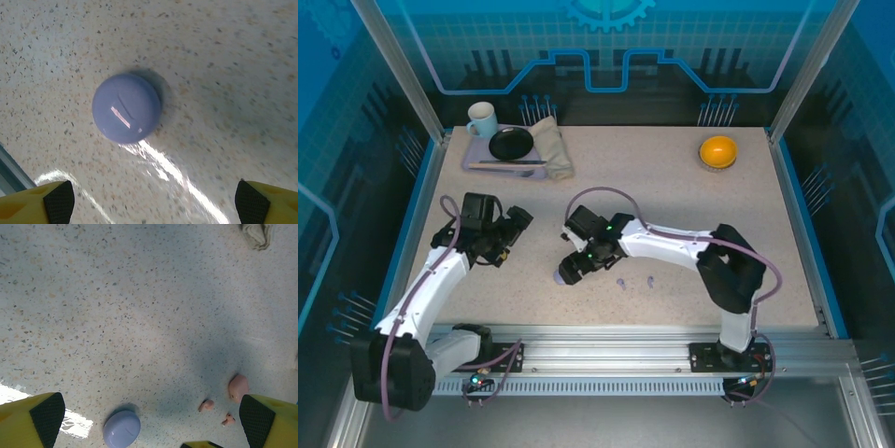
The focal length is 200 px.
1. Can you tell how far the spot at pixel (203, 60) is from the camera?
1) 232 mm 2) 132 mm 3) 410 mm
2)
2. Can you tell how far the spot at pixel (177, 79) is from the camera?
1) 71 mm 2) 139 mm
2)
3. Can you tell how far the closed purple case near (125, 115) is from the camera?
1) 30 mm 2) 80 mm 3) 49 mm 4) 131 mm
4)
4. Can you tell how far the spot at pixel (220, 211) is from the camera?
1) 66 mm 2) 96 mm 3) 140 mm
3)
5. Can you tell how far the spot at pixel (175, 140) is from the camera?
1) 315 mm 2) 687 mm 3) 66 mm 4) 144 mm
4)
